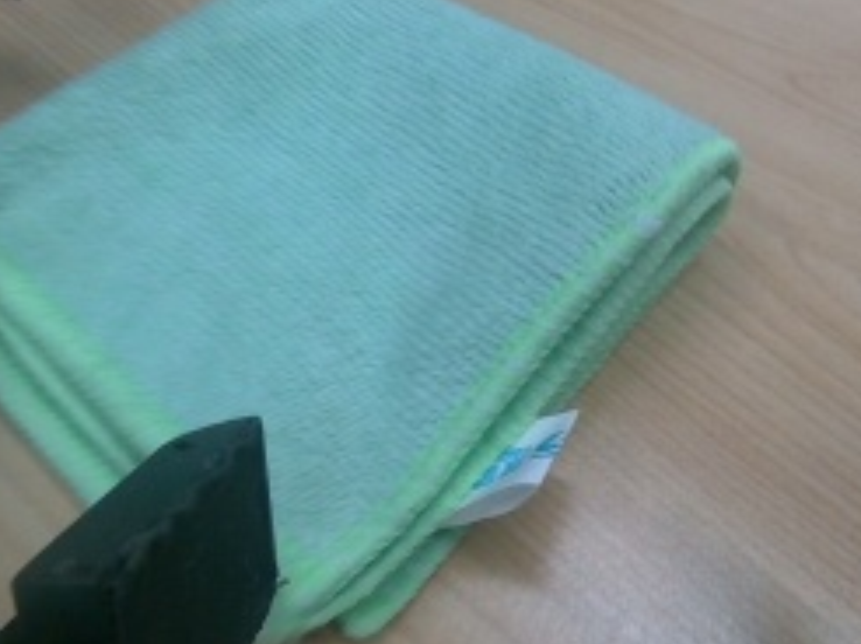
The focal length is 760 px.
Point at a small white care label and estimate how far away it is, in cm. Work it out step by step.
Position in the image: (516, 474)
Edge pixels: (466, 523), (575, 414)
Span in pixels = sqrt((575 - 466)^2 + (523 - 414)^2) = 154 px
True span: about 2.6 cm
Depth = focal length * true span / span in pixels = 760 * 2.6 / 154 = 12.8 cm
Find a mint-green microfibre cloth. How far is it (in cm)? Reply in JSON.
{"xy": [334, 225], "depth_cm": 15.0}
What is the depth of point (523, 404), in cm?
13.4
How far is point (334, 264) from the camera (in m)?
0.147
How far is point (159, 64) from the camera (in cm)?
16.6
